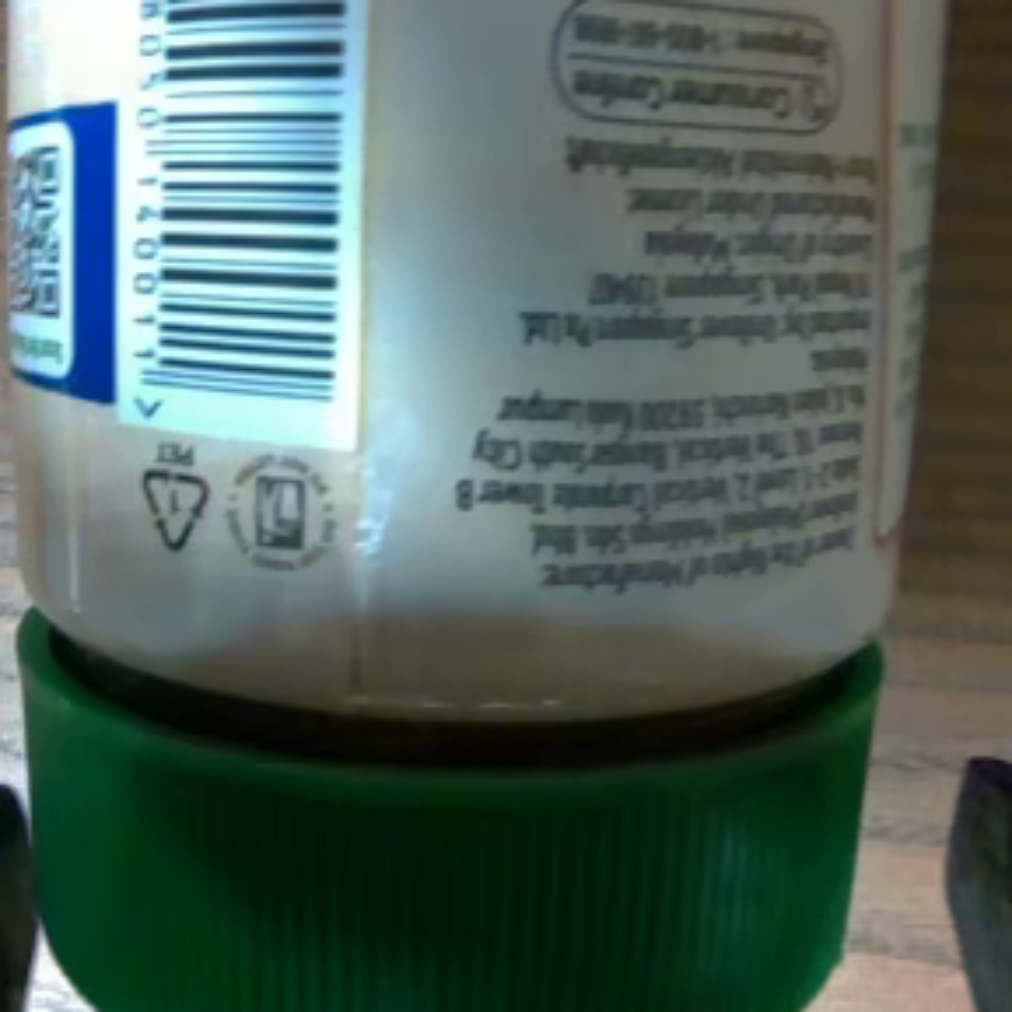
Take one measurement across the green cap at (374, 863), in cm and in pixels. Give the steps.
Actual size: about 5.5 cm
Endpoints: (38, 849), (850, 883)
Apparent size = sqrt((850 - 38)^2 + (883 - 849)^2) = 813 px
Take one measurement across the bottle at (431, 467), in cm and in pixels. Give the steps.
Actual size: about 5.7 cm
Endpoints: (19, 467), (905, 467)
Apparent size = 905 - 19 = 886 px
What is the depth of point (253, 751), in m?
0.065
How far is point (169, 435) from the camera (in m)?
0.063
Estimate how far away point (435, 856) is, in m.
0.063
